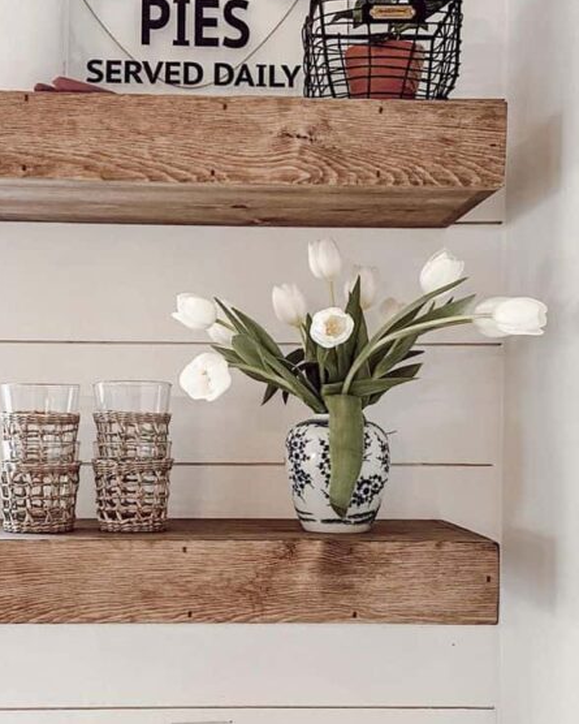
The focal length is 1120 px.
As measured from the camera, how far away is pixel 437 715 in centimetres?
123

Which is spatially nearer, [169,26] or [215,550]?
[215,550]

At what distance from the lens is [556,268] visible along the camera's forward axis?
1.10m

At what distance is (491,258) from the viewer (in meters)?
1.27

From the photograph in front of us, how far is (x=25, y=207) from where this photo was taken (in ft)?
3.78

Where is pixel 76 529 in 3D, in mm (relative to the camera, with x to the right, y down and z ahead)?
(-210, 164, 1085)

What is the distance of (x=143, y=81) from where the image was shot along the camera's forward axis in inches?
48.8

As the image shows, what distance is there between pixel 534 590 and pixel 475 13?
2.06 feet

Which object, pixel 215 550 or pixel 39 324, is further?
pixel 39 324

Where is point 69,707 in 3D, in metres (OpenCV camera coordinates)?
(-0.24, 0.38, 1.19)

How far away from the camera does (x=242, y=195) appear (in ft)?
3.55

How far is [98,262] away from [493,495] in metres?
0.51

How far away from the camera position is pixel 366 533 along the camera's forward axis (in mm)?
1080

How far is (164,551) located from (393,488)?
347 millimetres

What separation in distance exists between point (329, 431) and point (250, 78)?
1.41ft

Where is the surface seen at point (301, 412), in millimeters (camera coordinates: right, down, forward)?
(13, 56, 1247)

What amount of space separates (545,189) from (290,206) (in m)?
0.25

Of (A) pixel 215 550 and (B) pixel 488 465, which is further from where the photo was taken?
(B) pixel 488 465

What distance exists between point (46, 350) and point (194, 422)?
180mm

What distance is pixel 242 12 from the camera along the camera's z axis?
4.12 ft

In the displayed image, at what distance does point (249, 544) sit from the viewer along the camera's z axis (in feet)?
3.28
